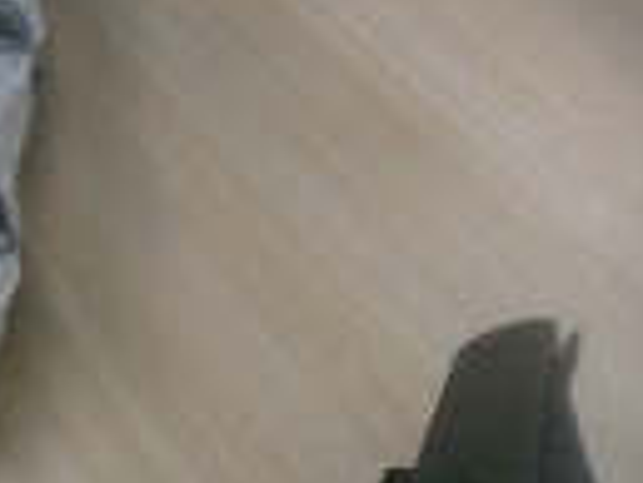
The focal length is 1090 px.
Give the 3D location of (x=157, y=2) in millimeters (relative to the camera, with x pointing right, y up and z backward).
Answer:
(-26, 39, -196)

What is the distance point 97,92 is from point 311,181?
4.3 cm

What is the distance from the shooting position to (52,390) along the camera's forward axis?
16.5 cm

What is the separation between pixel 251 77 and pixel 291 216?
2.8 centimetres

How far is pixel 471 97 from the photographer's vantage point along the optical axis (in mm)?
167

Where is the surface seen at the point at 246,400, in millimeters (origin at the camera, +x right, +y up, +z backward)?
(-10, -22, -154)

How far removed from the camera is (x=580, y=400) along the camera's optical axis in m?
0.138

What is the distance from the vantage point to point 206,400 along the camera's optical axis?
0.513ft

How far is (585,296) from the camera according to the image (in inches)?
5.70

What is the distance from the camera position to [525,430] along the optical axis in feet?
0.269

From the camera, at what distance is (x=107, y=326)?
16.8cm

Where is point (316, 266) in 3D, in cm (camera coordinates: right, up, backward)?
(0.0, -0.4, -16.1)

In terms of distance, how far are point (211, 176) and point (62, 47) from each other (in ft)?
0.134

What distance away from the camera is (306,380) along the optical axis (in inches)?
6.00

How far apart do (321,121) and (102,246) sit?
3.8 centimetres

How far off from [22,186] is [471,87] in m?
0.072

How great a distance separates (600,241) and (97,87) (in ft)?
0.289

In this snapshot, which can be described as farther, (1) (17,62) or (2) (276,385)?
(1) (17,62)

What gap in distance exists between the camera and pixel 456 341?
0.486 feet

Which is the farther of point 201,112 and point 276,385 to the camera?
point 201,112
